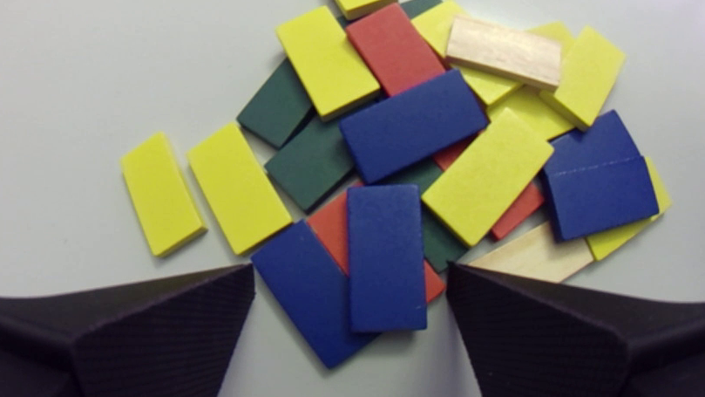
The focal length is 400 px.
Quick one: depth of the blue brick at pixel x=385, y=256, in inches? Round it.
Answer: About 4 inches
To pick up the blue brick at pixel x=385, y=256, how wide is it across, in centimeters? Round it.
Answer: About 2 centimeters
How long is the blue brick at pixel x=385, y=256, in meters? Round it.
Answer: About 0.04 meters
